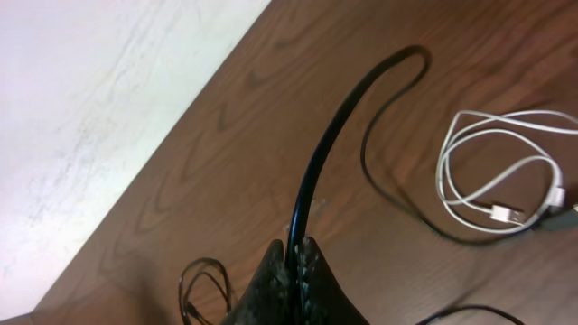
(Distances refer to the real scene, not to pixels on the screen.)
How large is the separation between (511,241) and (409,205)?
0.320ft

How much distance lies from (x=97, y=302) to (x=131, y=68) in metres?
0.615

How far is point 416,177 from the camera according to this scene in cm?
33.2

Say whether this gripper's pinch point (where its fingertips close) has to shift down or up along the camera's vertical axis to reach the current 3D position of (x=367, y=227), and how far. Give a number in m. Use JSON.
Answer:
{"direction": "down", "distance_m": 0.047}

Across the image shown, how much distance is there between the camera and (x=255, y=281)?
6.9 cm

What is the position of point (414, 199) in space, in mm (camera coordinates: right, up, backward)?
(146, -43, -331)

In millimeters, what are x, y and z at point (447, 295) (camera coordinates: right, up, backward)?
(170, -142, -307)

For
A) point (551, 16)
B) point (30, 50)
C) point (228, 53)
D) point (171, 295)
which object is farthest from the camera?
point (171, 295)

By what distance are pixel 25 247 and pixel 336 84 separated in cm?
77.7

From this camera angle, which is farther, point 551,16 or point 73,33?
point 73,33

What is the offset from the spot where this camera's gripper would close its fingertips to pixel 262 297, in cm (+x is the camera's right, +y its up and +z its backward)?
(-0.5, 0.6, 3.3)

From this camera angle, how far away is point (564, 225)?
256mm

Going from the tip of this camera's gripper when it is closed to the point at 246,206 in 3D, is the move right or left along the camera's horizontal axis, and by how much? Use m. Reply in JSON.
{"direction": "left", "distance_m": 0.064}

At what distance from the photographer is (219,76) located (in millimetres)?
523

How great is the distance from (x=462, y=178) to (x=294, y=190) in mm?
209

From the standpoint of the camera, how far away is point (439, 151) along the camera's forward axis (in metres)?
0.320

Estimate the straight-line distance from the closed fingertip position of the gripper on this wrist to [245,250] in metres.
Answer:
0.392

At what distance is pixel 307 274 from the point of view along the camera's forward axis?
2.77 inches

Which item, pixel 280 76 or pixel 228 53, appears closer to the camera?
pixel 280 76

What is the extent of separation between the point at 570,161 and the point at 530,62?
0.325 feet

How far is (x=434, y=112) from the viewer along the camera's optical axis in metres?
0.325

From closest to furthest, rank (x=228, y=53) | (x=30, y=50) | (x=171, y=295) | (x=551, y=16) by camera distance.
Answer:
(x=551, y=16) < (x=30, y=50) < (x=228, y=53) < (x=171, y=295)

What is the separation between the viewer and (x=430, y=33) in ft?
1.090

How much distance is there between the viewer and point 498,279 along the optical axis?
284 millimetres

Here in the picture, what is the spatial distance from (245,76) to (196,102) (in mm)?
124

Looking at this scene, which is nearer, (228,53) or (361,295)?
(361,295)

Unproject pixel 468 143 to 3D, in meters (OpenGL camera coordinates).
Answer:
(0.191, 0.019, -0.305)
